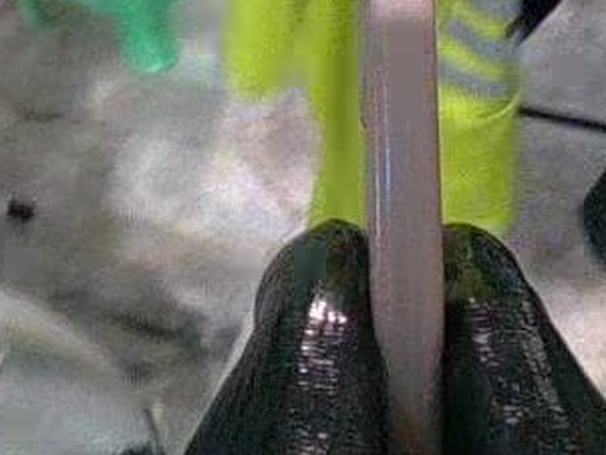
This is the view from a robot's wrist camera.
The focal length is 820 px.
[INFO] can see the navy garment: False
[INFO] the pink bar distance from lens: 7.7cm
[INFO] distance camera to point x=156, y=149: 109.6cm
